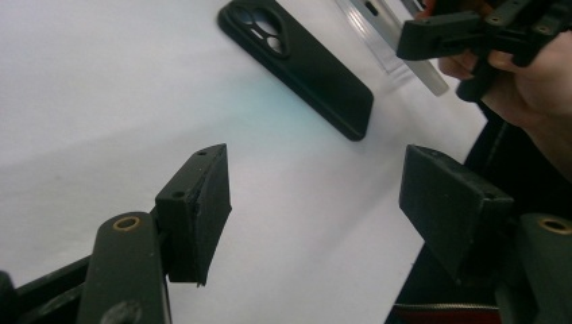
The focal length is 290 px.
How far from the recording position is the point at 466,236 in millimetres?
75

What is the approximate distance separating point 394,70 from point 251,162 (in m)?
0.268

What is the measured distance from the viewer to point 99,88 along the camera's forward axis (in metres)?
0.161

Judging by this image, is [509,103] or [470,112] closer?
[509,103]

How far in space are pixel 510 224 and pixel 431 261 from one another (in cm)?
23.6

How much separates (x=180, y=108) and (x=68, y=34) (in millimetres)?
71

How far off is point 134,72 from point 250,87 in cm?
8.2

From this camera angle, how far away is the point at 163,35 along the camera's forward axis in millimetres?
200

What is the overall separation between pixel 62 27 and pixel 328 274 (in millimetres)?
220

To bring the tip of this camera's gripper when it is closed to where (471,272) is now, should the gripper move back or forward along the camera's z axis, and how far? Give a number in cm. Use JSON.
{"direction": "back", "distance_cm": 3.5}

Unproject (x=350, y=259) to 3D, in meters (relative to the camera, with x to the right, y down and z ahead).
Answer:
(0.047, 0.072, 0.215)

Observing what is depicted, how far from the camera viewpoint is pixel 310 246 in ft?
0.656

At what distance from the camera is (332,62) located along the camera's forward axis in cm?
28.9

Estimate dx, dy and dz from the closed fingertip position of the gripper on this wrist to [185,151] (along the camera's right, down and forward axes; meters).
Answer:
(-0.070, -0.008, 0.064)

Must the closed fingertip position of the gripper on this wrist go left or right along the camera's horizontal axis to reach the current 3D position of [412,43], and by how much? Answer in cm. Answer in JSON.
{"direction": "right", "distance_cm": 6.1}

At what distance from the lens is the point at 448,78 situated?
0.489m

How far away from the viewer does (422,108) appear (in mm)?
389

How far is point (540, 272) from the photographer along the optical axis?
2.20 inches

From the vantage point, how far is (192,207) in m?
0.068

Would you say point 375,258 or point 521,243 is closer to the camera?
point 521,243

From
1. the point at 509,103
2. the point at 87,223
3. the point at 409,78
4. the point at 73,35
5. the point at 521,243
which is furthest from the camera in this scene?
the point at 409,78

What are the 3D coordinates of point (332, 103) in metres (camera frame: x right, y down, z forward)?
(0.042, -0.053, 0.263)

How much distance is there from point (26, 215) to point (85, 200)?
0.021m

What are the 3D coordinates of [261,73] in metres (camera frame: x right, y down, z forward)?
(-0.021, -0.072, 0.239)

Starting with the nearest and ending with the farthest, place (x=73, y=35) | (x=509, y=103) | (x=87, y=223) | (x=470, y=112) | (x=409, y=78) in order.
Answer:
(x=87, y=223) < (x=73, y=35) < (x=509, y=103) < (x=409, y=78) < (x=470, y=112)

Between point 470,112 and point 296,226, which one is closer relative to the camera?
point 296,226

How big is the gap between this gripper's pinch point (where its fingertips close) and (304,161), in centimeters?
11.6
